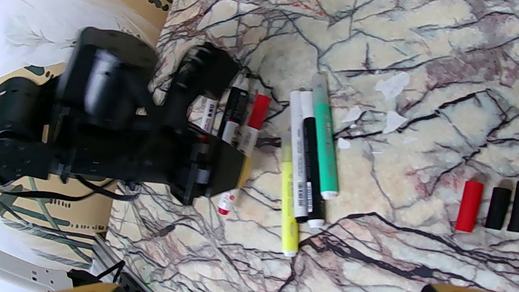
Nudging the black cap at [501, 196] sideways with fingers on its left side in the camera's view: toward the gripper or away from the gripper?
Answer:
away from the gripper
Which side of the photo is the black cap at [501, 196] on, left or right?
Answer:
right
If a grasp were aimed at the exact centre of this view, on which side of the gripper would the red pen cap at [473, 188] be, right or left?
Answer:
right
